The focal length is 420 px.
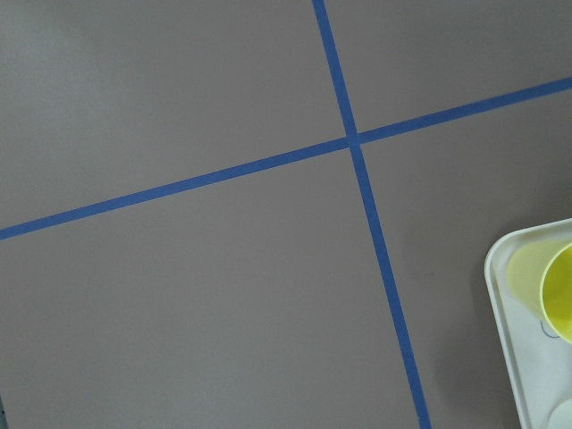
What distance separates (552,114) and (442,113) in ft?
0.300

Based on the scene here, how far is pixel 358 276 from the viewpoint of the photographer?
372 mm

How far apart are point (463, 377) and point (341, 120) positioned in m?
0.251

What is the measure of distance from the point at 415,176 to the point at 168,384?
0.298 meters

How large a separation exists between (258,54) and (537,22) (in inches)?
9.53

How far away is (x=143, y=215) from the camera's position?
0.391 m

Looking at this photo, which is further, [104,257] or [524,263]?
[104,257]

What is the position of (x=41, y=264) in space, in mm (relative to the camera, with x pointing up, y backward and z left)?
(-46, -403, 238)

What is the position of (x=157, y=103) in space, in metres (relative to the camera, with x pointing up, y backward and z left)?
(0.106, -0.388, 0.120)

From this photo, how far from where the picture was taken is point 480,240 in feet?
1.187

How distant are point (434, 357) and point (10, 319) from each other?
40.5cm

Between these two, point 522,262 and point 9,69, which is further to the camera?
point 9,69

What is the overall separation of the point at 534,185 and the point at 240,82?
0.895 feet

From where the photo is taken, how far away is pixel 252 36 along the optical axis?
0.378 m

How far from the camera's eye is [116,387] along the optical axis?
39.7 cm

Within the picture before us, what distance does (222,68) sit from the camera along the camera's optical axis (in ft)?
1.252

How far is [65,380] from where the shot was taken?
402 millimetres

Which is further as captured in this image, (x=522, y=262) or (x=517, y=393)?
(x=517, y=393)

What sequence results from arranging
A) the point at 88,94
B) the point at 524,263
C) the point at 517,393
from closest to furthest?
1. the point at 524,263
2. the point at 517,393
3. the point at 88,94

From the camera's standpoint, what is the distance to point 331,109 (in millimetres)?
372

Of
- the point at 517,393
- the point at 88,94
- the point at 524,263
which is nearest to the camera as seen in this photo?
the point at 524,263

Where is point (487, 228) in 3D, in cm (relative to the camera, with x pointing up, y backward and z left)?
(-1.0, -36.1, -17.4)

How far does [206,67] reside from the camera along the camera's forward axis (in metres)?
0.383
